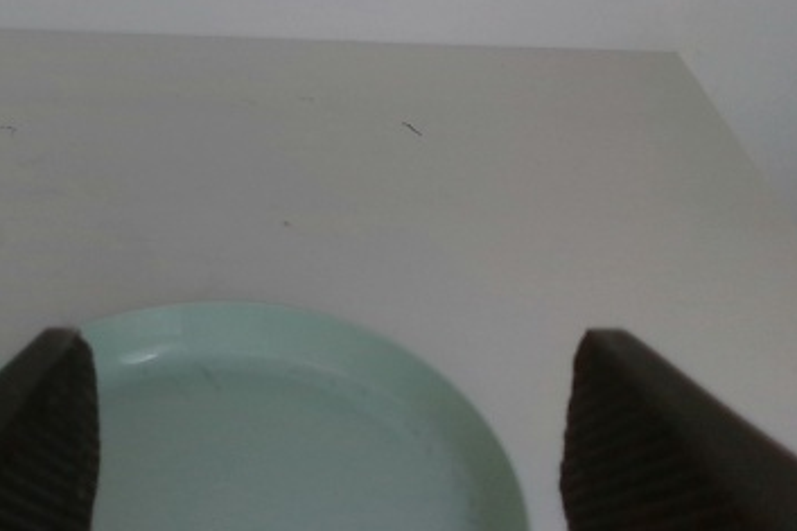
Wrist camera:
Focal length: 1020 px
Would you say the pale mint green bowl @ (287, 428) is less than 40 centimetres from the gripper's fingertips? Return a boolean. True
